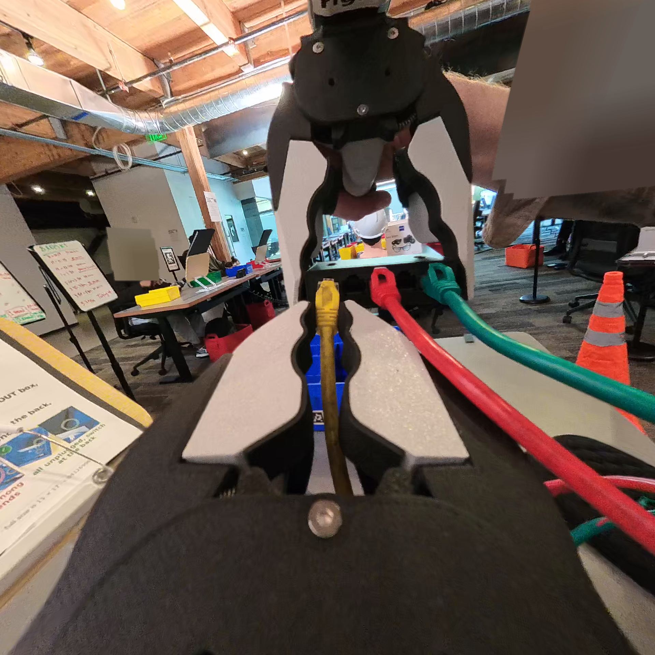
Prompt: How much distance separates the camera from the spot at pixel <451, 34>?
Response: approx. 2.81 m

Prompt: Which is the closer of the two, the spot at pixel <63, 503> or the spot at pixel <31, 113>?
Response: the spot at pixel <63, 503>

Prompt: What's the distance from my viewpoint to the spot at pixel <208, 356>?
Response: approx. 2.97 m

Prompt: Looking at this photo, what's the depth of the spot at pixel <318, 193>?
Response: approx. 0.16 m

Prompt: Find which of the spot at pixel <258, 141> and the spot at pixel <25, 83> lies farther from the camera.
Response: the spot at pixel <258, 141>

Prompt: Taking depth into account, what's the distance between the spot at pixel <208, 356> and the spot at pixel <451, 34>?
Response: approx. 4.19 m

